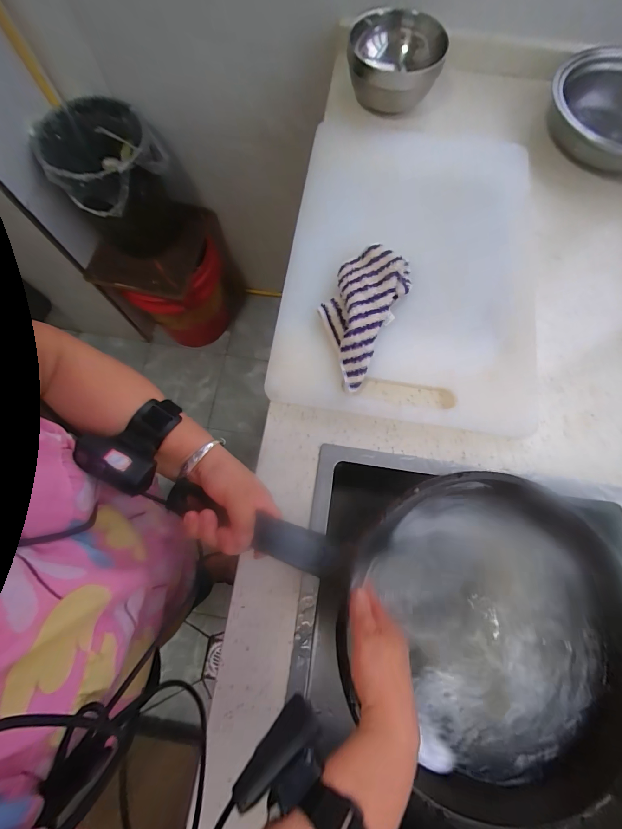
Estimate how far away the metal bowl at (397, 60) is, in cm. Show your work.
Opposite edges: (397, 8), (397, 115)
Real size ≈ 17.9 cm
Size in pixels = 115 - 8 = 107 px
Focal length ≈ 330 px
Distance = focal length * real size / size in pixels = 330 * 17.9 / 107 = 55.2 cm
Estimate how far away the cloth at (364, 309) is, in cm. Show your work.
Opposite edges: (407, 261), (344, 386)
Real size ≈ 18.6 cm
Size in pixels = sqrt((407 - 344)^2 + (386 - 261)^2) = 140 px
Distance = focal length * real size / size in pixels = 330 * 18.6 / 140 = 43.8 cm
